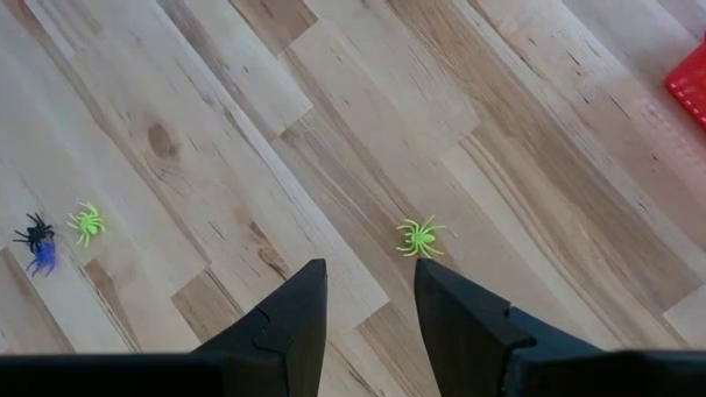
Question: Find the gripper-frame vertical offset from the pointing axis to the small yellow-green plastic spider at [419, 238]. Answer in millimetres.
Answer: Go 55mm down.

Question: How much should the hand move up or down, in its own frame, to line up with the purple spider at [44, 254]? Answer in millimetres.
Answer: Move 84mm down.

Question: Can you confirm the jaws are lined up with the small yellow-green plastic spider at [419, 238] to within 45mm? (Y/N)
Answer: N

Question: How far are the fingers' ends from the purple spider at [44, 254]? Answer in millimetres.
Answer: 315mm away.

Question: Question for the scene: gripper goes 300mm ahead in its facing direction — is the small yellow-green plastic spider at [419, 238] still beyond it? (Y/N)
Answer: N

